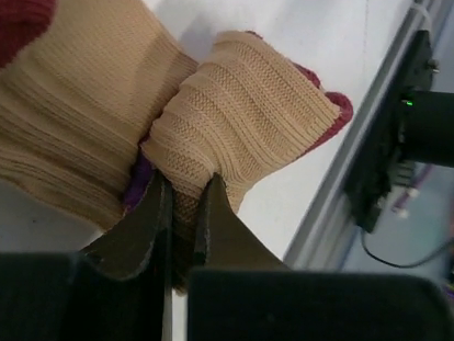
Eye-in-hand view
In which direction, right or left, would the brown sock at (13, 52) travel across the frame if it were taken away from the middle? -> left
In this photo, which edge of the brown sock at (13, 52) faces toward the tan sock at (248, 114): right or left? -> right
